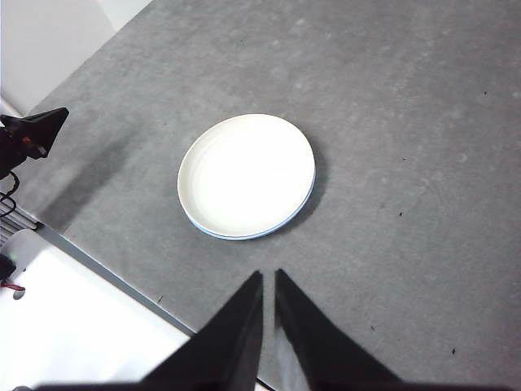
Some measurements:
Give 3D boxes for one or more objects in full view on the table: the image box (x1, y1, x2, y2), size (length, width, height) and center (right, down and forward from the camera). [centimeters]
- white plate: [177, 114, 315, 240], [20.1, 19.9, 3.0], [-2.2, -2.8, 54.1] cm

